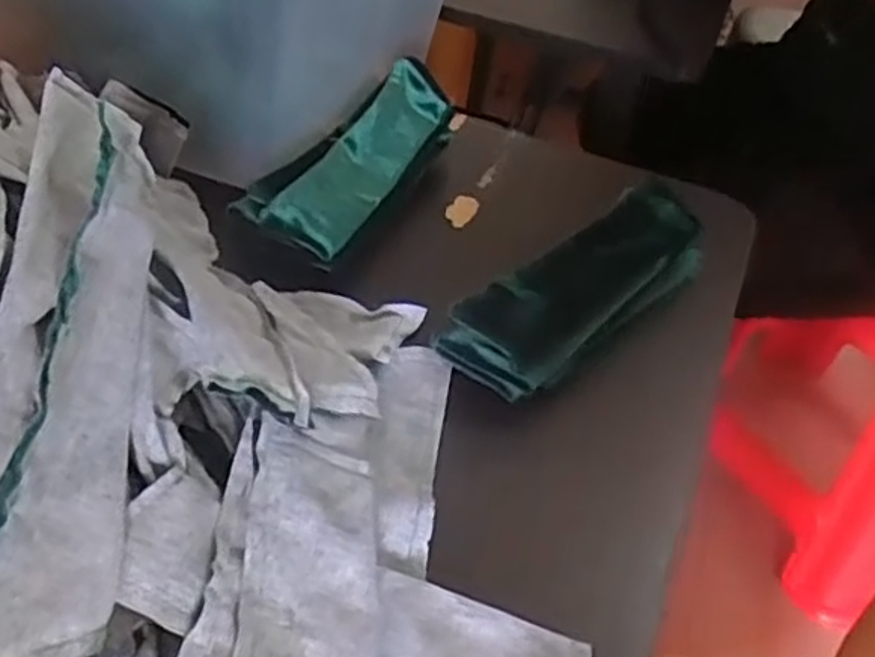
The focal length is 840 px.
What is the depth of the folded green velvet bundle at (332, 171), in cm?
50.5
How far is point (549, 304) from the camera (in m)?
0.415
